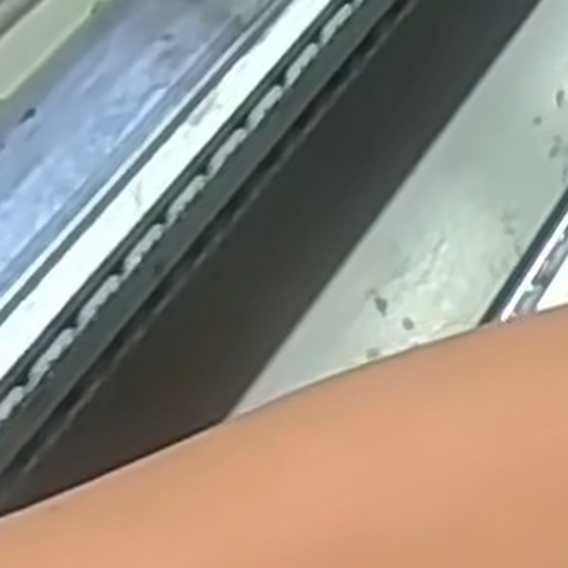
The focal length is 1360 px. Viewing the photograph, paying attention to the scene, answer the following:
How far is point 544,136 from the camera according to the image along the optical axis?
506mm

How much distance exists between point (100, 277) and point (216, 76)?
0.219 feet

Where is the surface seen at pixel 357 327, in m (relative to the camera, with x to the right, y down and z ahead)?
(0.025, 0.015, 0.463)

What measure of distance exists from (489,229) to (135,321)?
0.522 feet

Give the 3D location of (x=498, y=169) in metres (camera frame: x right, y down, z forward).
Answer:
(0.079, -0.042, 0.496)

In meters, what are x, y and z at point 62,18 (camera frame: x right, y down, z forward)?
(-0.062, -0.075, 0.377)

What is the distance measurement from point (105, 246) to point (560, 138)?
22.2 centimetres

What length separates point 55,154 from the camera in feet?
1.157

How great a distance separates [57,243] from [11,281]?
1.5cm

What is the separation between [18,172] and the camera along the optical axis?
34.8cm

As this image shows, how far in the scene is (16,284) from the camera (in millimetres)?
336

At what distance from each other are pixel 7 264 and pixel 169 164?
0.051 meters

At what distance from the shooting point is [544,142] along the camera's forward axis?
1.653ft

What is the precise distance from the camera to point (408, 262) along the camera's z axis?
47.7 cm

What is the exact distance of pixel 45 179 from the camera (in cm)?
34.9

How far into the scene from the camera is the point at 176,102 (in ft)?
1.196

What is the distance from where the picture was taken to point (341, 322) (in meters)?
0.465
